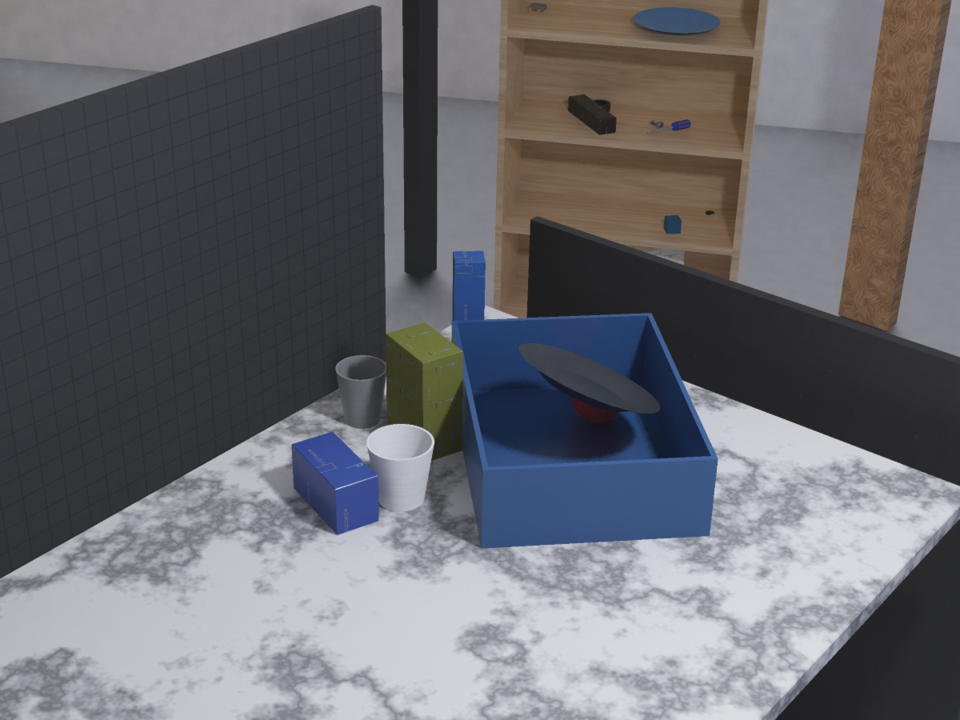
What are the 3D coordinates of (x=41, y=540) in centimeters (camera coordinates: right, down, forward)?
(-64.7, 26.6, 225.7)

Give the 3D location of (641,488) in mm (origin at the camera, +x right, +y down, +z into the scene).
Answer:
(205, 163, 1950)

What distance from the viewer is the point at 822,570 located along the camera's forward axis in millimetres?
1939

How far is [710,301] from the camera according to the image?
2.43 meters

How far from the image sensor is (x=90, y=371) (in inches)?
87.68

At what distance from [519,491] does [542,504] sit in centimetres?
3.6

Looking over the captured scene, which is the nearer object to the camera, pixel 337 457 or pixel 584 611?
pixel 584 611

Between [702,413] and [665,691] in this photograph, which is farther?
[702,413]

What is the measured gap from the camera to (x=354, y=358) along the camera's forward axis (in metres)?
2.23

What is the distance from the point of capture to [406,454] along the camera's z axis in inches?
81.53

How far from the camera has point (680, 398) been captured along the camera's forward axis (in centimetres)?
209.8

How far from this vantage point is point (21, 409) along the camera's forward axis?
2146 millimetres

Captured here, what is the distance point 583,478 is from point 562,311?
74.3cm

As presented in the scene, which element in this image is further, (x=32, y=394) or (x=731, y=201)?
(x=731, y=201)

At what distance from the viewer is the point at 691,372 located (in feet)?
8.23

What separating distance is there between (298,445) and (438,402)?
0.20 m

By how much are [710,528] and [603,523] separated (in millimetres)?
143
